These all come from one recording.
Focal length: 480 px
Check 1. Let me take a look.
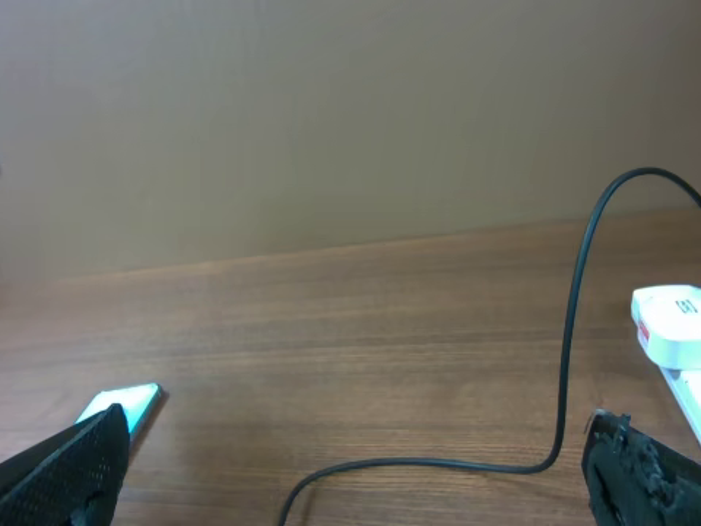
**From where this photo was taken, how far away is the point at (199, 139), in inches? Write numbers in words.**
Twenty-four inches

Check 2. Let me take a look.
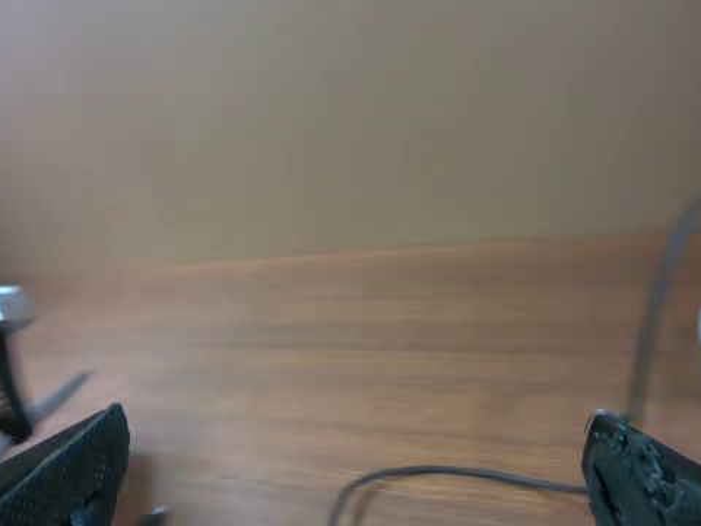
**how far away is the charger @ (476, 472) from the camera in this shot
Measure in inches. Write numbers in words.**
Twelve inches

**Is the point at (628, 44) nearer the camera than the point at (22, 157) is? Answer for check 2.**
Yes

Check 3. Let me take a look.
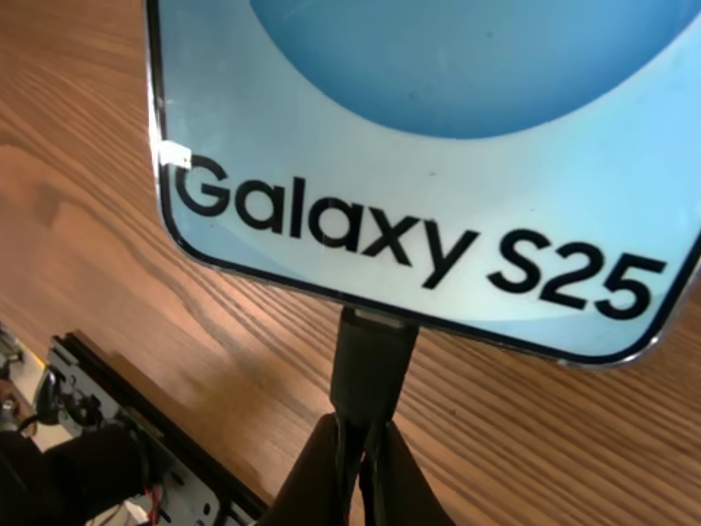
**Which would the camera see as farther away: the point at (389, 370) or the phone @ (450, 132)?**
The point at (389, 370)

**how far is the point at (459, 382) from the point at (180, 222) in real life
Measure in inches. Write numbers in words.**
Ten inches

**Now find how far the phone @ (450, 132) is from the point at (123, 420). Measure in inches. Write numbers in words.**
Seventeen inches

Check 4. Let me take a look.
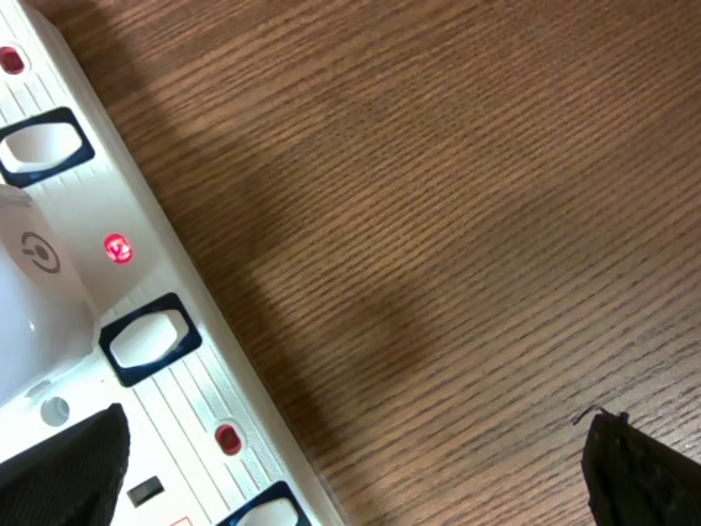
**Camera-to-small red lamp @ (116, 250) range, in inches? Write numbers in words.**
Five inches

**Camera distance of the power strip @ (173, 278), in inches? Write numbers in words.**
Five inches

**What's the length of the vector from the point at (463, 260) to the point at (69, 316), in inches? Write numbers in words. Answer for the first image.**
Twenty inches

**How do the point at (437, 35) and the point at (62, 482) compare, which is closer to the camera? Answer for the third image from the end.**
The point at (62, 482)

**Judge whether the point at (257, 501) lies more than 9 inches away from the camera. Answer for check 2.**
Yes

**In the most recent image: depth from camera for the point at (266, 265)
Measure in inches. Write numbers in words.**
Five inches

